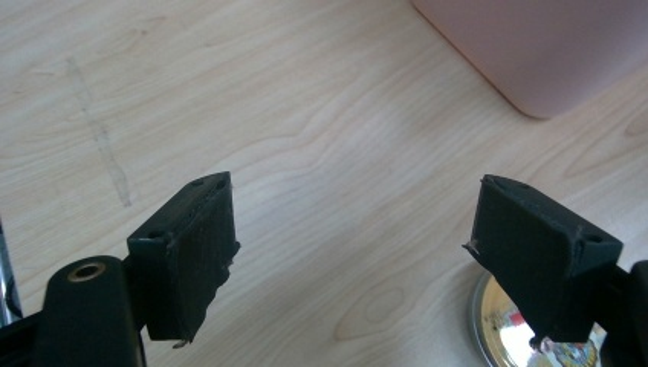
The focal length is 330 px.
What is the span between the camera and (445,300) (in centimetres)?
18.2

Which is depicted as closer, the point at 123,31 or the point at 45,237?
the point at 45,237

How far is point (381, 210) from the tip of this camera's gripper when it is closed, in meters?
0.093

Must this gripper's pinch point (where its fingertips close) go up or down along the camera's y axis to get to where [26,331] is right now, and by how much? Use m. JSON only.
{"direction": "down", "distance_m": 0.018}

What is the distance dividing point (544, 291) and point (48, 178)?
0.961 feet

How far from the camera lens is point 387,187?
20.8 centimetres

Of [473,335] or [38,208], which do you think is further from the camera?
[38,208]

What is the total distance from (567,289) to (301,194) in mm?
158

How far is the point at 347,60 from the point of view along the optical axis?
0.801 feet

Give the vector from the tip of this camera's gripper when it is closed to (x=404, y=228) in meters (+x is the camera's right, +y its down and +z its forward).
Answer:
(0.038, 0.019, 0.084)

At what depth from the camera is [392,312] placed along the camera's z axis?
182 millimetres

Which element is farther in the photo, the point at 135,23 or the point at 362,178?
the point at 135,23

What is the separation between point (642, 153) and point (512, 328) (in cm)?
14.3

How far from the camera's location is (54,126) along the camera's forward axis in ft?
0.814

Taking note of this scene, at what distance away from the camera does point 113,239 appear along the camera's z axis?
21.2 centimetres

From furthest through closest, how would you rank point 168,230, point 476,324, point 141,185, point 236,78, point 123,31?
point 123,31
point 236,78
point 141,185
point 476,324
point 168,230

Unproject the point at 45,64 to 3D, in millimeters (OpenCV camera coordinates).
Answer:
(-229, -98, 271)

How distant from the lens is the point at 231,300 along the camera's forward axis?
192 mm

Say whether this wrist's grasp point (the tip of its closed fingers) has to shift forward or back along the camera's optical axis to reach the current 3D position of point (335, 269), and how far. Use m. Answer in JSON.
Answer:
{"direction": "forward", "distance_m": 0.080}

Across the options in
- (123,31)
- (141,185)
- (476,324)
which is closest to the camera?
(476,324)

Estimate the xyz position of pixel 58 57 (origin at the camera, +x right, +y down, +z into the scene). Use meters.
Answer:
(-0.219, -0.105, 0.272)

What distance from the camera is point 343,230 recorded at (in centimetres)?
20.1

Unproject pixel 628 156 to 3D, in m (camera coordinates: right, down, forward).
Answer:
(0.185, -0.016, 0.200)

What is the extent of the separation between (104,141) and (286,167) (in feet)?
0.451

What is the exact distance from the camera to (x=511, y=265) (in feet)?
0.279

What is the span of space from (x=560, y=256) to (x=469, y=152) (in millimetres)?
152

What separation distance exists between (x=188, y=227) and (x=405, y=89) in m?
0.195
